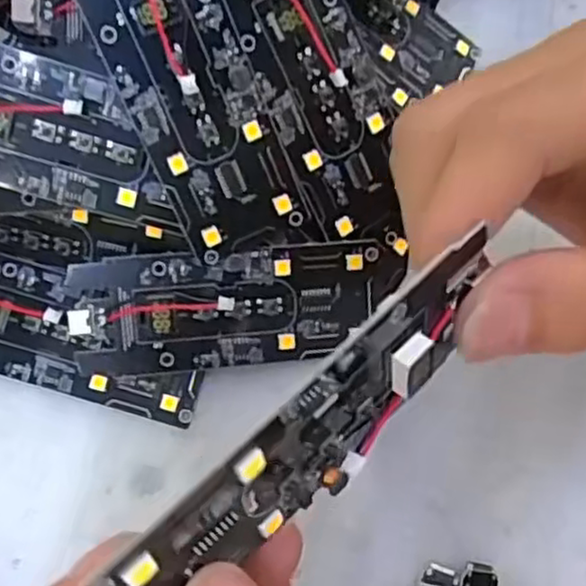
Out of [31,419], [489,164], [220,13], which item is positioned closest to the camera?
[489,164]

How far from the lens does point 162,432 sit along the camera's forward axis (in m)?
0.230

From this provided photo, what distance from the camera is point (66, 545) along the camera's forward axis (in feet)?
0.726

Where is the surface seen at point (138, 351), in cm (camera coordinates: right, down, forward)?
(-5.0, 1.9, 22.6)

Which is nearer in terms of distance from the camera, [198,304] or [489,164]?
[489,164]

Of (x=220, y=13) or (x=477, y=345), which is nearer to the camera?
(x=477, y=345)

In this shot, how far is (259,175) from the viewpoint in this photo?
222 millimetres

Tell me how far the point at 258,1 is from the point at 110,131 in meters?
0.058

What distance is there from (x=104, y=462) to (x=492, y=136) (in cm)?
15.8

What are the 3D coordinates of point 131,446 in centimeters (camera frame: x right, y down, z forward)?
(-5.3, 5.0, 23.0)

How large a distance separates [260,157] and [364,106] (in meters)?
0.038

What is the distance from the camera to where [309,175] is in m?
0.228

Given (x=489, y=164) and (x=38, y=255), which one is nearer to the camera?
(x=489, y=164)

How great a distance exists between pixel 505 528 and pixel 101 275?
0.499 feet

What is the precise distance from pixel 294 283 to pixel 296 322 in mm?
13

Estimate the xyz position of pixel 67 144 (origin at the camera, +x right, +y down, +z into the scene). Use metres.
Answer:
(-0.066, -0.043, 0.210)

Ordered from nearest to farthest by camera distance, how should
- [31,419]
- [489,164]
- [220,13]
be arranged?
[489,164], [220,13], [31,419]

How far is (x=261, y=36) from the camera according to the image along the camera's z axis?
21.4 cm

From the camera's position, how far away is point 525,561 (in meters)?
0.223

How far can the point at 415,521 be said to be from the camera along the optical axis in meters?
0.223

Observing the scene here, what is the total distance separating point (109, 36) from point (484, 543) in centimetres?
19.0

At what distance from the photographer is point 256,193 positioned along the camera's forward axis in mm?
223

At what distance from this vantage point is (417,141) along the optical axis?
0.163 metres
